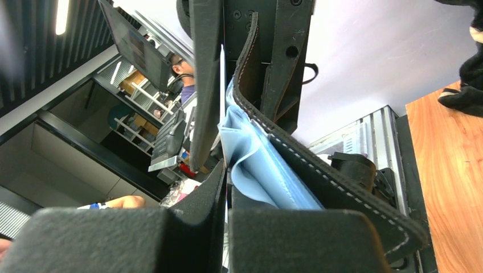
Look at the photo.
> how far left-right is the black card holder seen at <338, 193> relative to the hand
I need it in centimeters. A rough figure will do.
right 4 cm
